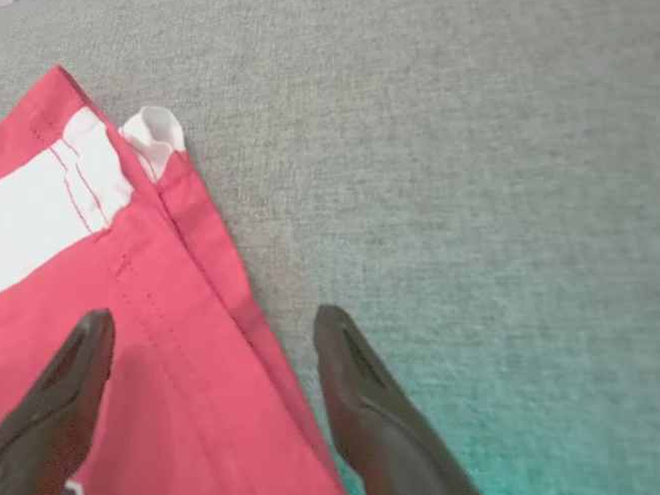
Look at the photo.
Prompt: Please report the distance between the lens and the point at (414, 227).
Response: 12.0 centimeters

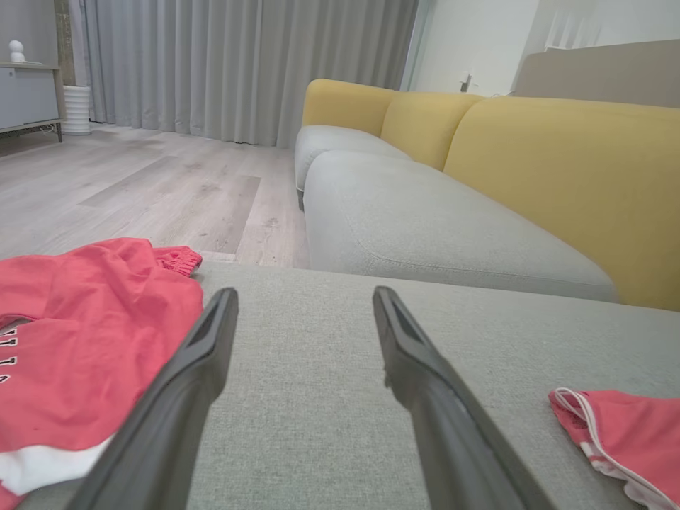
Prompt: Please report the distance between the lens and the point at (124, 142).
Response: 260.6 centimeters

